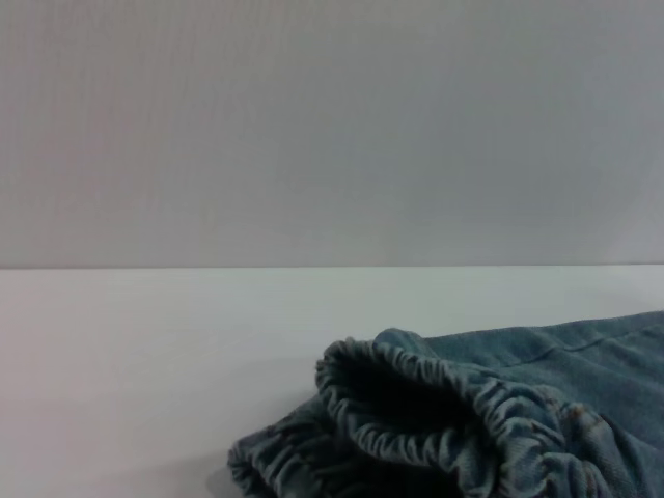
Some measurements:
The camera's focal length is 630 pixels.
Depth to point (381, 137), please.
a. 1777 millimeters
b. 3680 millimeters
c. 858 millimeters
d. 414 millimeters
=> d
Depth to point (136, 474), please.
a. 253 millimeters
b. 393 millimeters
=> a
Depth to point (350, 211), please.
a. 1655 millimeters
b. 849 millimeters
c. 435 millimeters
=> c
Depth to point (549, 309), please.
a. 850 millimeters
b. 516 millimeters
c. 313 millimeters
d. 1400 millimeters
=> b
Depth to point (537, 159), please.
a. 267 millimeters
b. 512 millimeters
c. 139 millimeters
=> b
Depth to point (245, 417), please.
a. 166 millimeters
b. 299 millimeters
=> b
